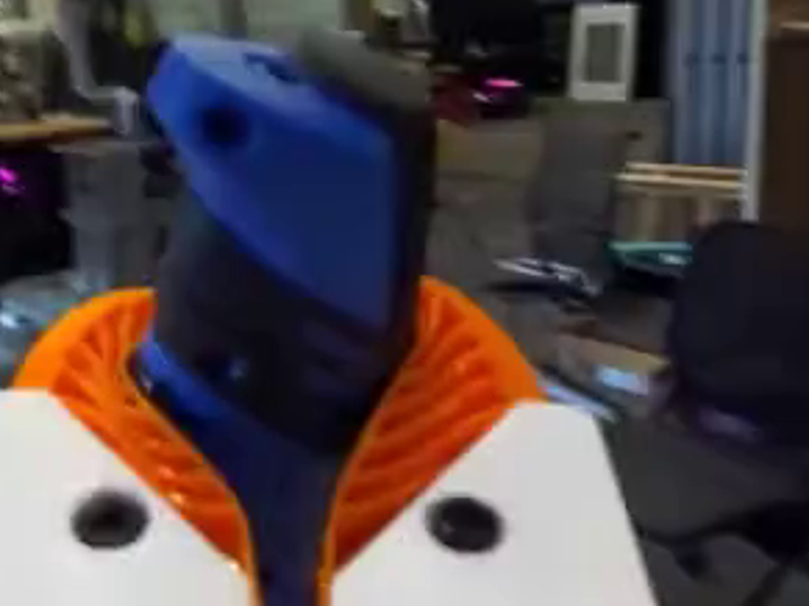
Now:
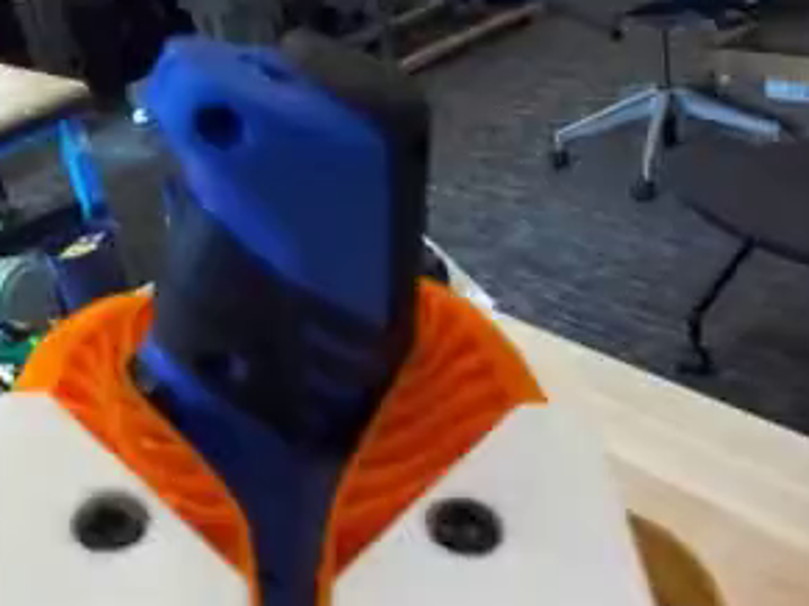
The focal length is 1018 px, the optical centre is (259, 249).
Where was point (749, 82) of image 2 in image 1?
[585, 366]
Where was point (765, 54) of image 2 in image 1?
[602, 343]
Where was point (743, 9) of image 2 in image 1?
[583, 300]
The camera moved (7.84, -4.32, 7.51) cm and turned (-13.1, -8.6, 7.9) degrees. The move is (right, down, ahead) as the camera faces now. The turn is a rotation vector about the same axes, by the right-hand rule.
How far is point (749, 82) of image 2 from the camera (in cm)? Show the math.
Match in image 1: (585, 366)
Lens distortion: small
Corrected for the turn = (585, 366) rotated by (13.1, 8.6, -7.9) degrees = (763, 72)
Disparity in x = 763 − 749 = 14 px
Pixels from centre = 763 − 259 = 504 px
Depth = (focal length × move right − pixels from centre × move ahead) ÷ disparity = (1018 × 7.84 − 504 × 7.51) ÷ 14 = (7981.12 − 3785.04) ÷ 14 = 4196.08 ÷ 14 = 299.7 cm
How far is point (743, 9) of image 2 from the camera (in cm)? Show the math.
Match in image 1: (583, 300)
Lens distortion: small
Corrected for the turn = (583, 300) rotated by (13.1, 8.6, -7.9) degrees = (758, 1)
Disparity in x = 758 − 743 = 15 px
Pixels from centre = 758 − 259 = 499 px
Depth = (focal length × move right − pixels from centre × move ahead) ÷ disparity = (1018 × 7.84 − 499 × 7.51) ÷ 15 = (7981.12 − 3747.49) ÷ 15 = 4233.63 ÷ 15 = 282.2 cm
